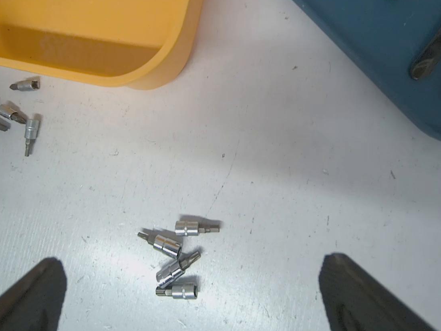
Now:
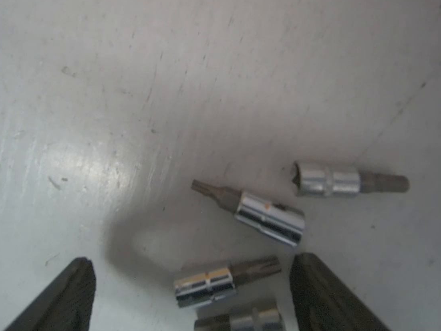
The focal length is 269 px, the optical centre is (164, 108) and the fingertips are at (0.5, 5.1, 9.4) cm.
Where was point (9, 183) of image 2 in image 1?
[64, 240]
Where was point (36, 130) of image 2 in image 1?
[77, 214]
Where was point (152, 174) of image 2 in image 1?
[124, 232]
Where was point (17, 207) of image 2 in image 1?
[67, 252]
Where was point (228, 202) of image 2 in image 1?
[150, 242]
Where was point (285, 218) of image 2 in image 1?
[171, 246]
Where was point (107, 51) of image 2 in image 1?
[107, 179]
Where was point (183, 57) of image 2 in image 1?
[134, 180]
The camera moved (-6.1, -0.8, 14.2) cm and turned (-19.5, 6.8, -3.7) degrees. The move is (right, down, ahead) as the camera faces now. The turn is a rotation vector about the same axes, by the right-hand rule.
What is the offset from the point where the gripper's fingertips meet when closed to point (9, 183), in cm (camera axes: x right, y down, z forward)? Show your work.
Same point in image 1: (64, 240)
Lens distortion: small, but non-square pixels can throw off triangulation
Depth ≈ 10.3 cm
Right of the camera ≈ -6.0 cm
Down from the camera ≈ 2.7 cm
Offset = (right, down, depth) - fingertips = (-6.0, 2.7, 10.3) - (0.5, 5.1, 9.4) = (-6.5, -2.4, 0.9) cm
Is that point where the fingertips would close? no
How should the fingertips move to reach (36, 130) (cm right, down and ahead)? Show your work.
Same point in image 1: (77, 214)
Lens distortion: small, but non-square pixels can throw off triangulation
Depth ≈ 9.9 cm
Right of the camera = (x - centre x) · depth / focal length = (36 - 164) · 9.9 / 269 = -4.7 cm
Down from the camera = (y - centre y) · depth / focal length = (130 - 108) · 9.9 / 269 = 0.8 cm
Offset = (right, down, depth) - fingertips = (-4.7, 0.8, 9.9) - (0.5, 5.1, 9.4) = (-5.2, -4.3, 0.5) cm
Is that point where the fingertips would close? no
